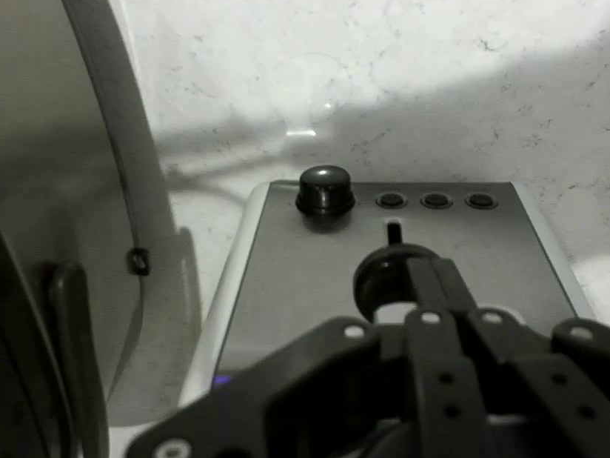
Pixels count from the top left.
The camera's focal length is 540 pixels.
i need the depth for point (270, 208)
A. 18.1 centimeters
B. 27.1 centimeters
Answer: B. 27.1 centimeters
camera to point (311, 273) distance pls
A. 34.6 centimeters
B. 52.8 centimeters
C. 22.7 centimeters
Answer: C. 22.7 centimeters
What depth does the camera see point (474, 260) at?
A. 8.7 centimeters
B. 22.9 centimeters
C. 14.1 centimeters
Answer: B. 22.9 centimeters
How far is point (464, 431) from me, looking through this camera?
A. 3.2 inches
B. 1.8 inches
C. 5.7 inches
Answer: A. 3.2 inches
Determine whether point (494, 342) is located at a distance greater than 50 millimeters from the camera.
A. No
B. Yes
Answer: B. Yes
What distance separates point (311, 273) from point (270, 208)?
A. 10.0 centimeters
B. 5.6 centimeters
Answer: B. 5.6 centimeters
